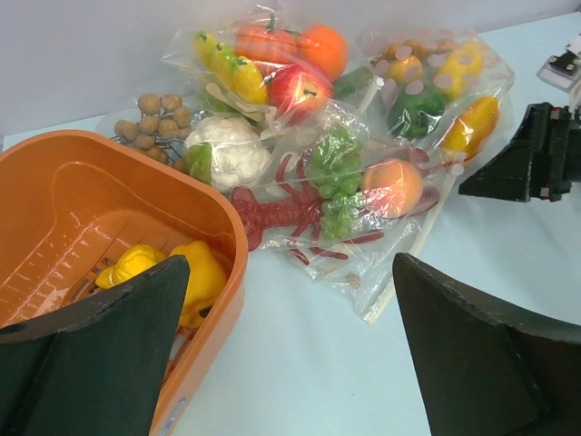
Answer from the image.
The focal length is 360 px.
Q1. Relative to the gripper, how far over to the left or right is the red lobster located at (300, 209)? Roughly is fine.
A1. 11mm to the right

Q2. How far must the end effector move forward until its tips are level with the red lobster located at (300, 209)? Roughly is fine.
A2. 220mm

